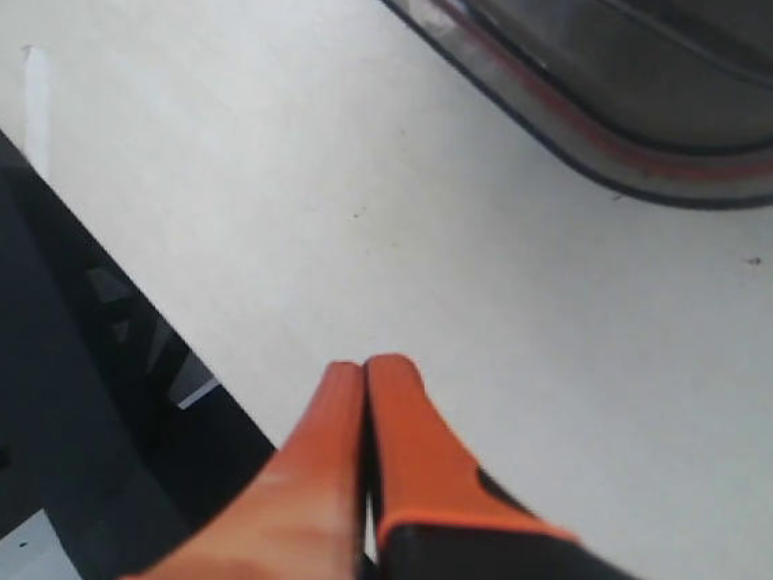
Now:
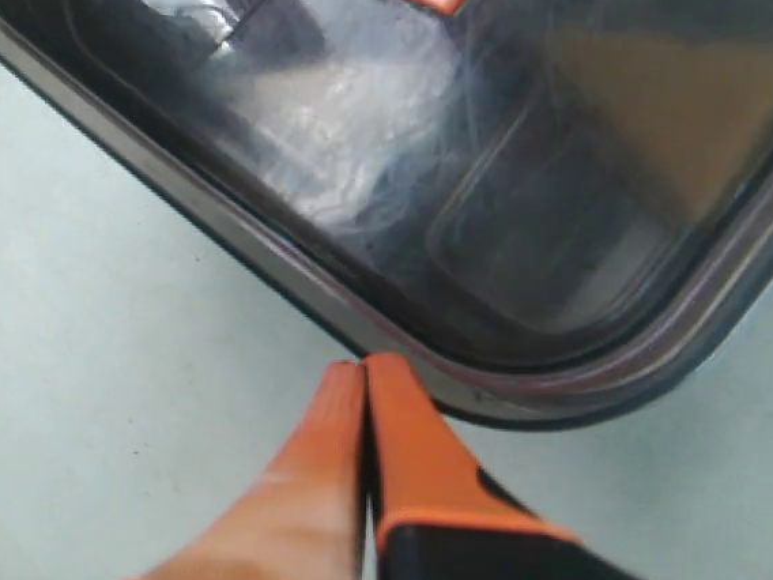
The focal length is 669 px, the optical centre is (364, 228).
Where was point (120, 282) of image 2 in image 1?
[331, 57]
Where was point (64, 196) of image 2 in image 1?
out of view
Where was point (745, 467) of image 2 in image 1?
out of view
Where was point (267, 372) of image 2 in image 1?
[479, 133]
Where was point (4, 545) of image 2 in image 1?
[247, 298]
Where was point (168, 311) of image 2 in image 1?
[378, 81]
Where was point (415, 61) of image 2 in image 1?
out of view
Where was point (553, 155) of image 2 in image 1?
out of view
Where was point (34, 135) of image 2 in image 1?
out of view
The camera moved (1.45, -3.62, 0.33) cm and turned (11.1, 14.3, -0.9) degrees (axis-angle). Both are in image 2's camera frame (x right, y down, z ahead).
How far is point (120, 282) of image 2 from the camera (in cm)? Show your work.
Same point in image 1: (331, 57)
Lens distortion: small
With the camera's turn undone = (331, 57) rotated by (-11.1, -14.3, 0.9) degrees = (163, 185)
Shift in y = 185 - 282 = -97 px
Pixels from centre = 185 - 228 = -43 px
Depth = (focal length * move down - pixels from centre * move ahead) / shift = (669 * (-3.62) - (-43) * 0.33) / (-97) = (-2421.78 - (-14.19)) / (-97) = -2407.59 / (-97) = 24.8 cm
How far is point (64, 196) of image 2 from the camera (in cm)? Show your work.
Same point in image 1: out of view, so can't triangulate
Depth by eye: about 26.3 cm
